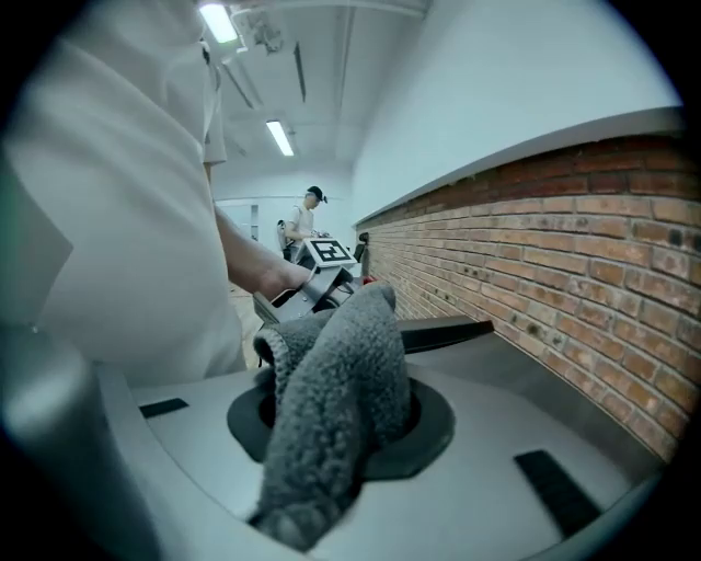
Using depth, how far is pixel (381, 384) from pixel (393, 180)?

1.57 m

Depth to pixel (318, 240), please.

0.25 m

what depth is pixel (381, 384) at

0.06 m

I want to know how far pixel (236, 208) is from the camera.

3.35 m

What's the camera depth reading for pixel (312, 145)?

2.76 m

